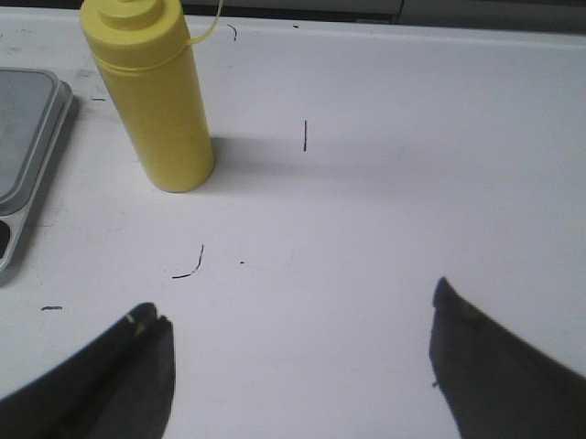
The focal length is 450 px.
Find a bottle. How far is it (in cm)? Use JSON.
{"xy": [139, 43], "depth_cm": 26.4}
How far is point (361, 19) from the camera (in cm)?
53.2
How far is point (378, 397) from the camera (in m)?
0.33
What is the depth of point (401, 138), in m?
0.45
